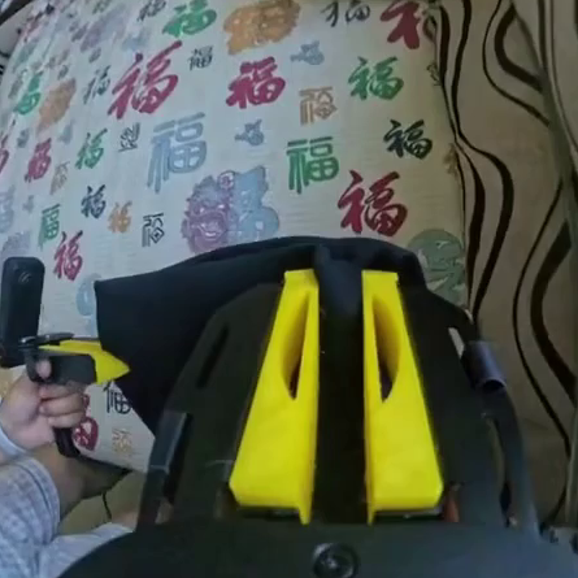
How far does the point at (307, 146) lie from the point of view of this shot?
That's 21.1 in.

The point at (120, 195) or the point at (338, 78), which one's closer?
The point at (338, 78) is nearer.

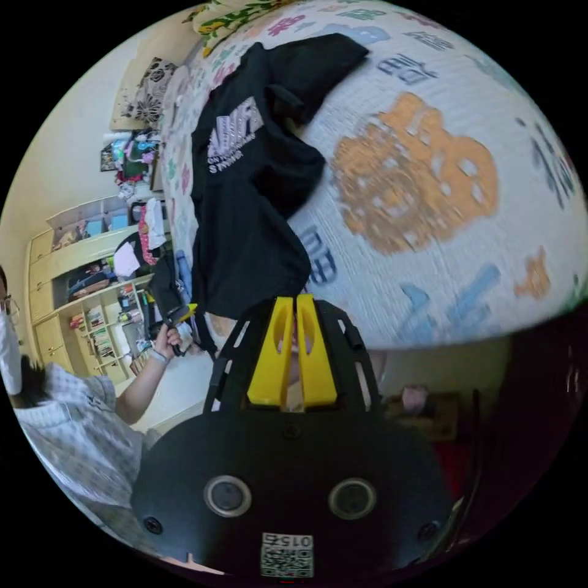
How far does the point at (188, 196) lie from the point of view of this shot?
That's 17.8 in.

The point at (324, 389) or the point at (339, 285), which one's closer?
The point at (324, 389) is nearer.

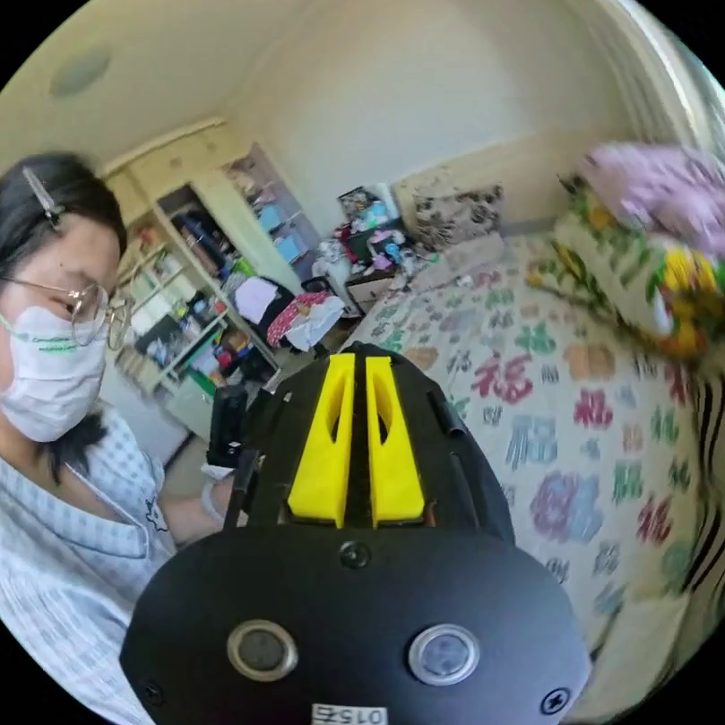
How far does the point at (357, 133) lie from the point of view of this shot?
That's 54.6 in.

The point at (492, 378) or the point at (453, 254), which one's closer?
The point at (492, 378) is nearer.

